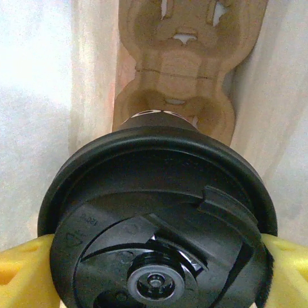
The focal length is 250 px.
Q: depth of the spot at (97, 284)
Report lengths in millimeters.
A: 77 millimeters
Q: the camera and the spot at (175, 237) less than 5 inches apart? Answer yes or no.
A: Yes
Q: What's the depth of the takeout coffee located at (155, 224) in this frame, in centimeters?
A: 6.9 centimeters
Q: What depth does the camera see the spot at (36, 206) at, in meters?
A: 0.327 meters
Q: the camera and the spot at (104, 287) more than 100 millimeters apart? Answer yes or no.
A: No
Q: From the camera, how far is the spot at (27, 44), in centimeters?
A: 25.1 centimeters
